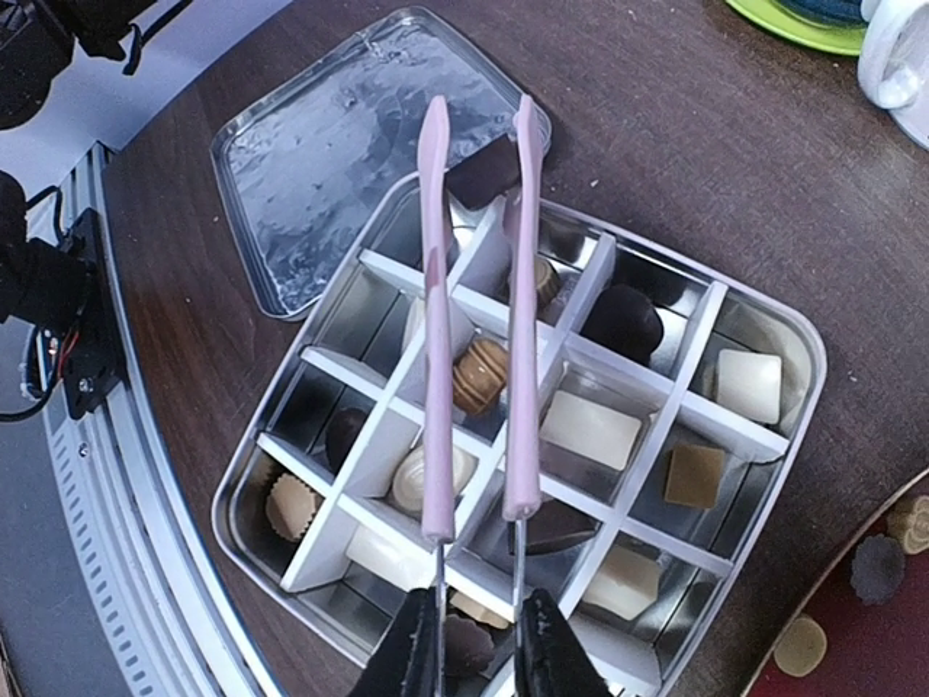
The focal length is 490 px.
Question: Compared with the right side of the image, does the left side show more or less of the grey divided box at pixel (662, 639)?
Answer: less

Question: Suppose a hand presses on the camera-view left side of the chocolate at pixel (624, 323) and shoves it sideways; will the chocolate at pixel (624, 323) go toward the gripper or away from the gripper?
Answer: away from the gripper

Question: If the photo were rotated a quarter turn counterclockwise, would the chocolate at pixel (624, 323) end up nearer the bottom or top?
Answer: top

